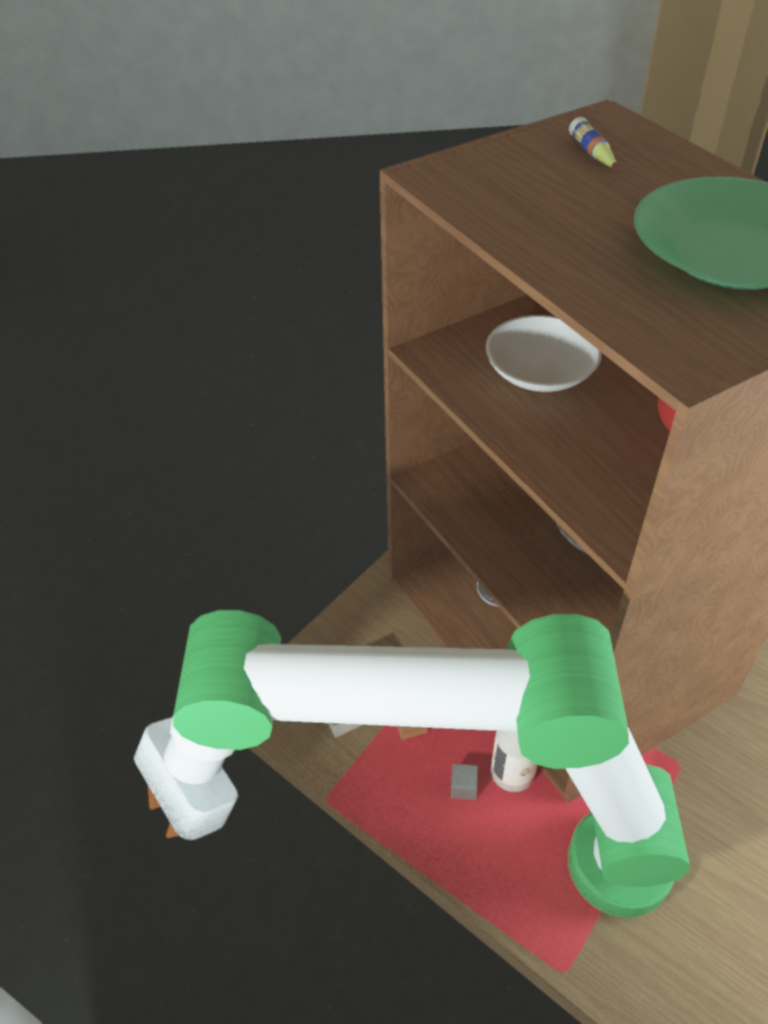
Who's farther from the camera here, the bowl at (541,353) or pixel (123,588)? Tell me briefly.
Of the bowl at (541,353) and pixel (123,588), the more remote from the camera is pixel (123,588).
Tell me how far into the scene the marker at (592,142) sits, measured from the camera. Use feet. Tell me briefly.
The camera sees the marker at (592,142) at a depth of 2.6 feet.
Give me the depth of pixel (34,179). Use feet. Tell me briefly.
Pixel (34,179) has a depth from the camera of 11.2 feet.
